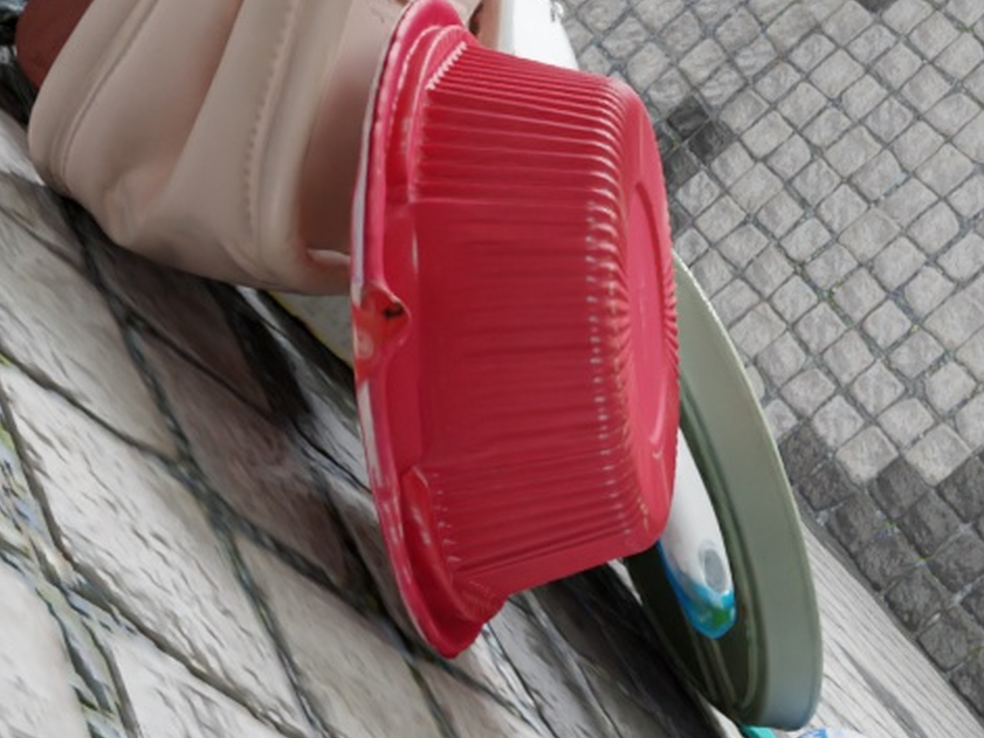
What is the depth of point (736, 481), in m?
0.807
